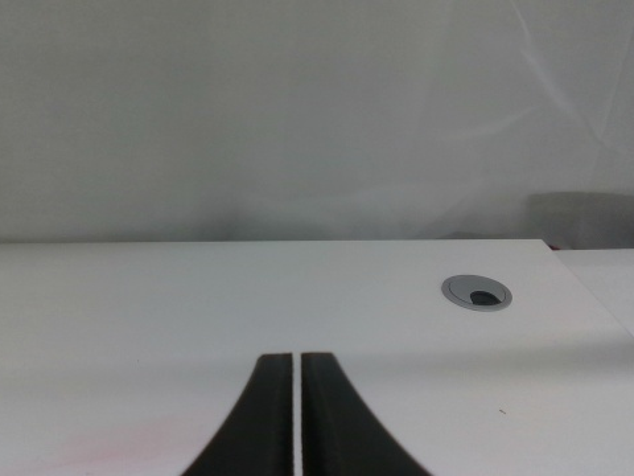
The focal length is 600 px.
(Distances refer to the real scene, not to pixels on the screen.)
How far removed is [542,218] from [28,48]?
0.547 metres

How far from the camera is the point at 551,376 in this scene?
1.409 ft

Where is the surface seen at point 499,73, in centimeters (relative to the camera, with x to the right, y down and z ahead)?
(17.7, -15.9, 59.5)

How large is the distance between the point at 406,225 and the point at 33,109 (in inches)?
15.15

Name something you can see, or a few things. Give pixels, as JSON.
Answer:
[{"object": "round grey cable port", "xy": [477, 292]}]

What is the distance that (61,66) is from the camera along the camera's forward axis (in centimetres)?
50.3

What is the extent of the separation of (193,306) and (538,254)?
34.3cm

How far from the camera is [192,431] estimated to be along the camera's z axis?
358 millimetres

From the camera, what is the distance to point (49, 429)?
35.2 cm

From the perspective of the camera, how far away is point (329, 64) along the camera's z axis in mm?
551

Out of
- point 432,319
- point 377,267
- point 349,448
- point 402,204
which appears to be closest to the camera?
point 349,448

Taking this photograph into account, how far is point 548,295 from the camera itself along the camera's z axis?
1.747 feet

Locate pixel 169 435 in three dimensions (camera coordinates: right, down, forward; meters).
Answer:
(-0.088, 0.118, 0.355)

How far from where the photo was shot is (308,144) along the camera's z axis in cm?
58.4

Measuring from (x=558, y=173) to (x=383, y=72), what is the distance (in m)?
0.235

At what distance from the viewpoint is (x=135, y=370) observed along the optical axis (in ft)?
1.336

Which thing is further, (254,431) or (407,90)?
(407,90)

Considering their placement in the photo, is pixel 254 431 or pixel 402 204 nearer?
pixel 254 431
